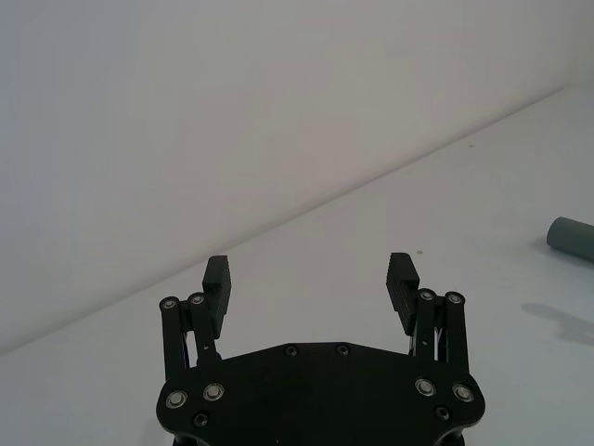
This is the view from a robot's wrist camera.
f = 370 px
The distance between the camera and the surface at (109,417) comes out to 24.2 cm.
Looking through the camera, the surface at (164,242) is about 36.7 cm away.
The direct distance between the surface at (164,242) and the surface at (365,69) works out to 29.2 cm.
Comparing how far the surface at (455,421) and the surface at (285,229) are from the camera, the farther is the surface at (285,229).
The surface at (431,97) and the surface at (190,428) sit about 50.9 cm from each other.
